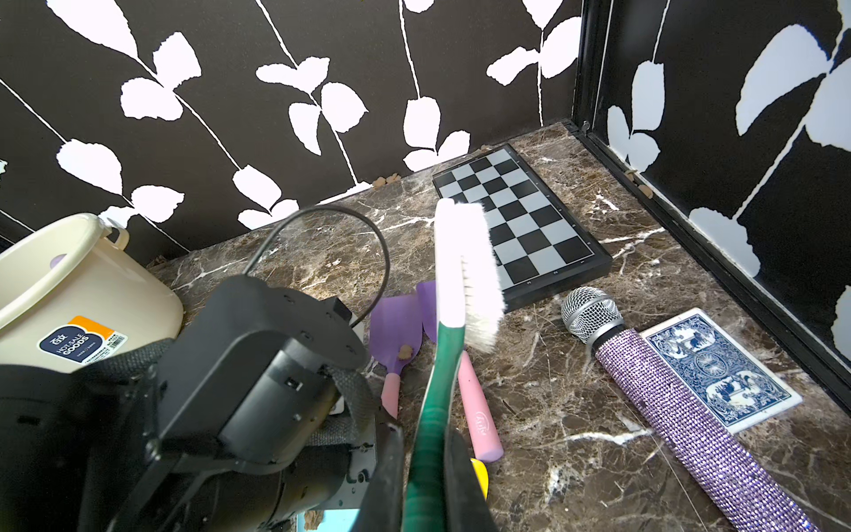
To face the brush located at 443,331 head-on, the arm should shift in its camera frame up.
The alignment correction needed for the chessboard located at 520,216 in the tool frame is 133 millimeters to the right and 30 millimeters down.
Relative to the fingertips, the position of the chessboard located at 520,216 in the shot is higher.
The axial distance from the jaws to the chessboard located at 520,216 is 337 millimeters.
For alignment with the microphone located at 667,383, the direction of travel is right.
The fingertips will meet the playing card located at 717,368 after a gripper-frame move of 253 millimeters to the right, 94 millimeters down and 134 millimeters forward.
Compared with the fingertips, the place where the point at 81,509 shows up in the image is lower.
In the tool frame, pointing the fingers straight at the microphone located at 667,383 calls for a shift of 196 millimeters to the right and 92 millimeters down.
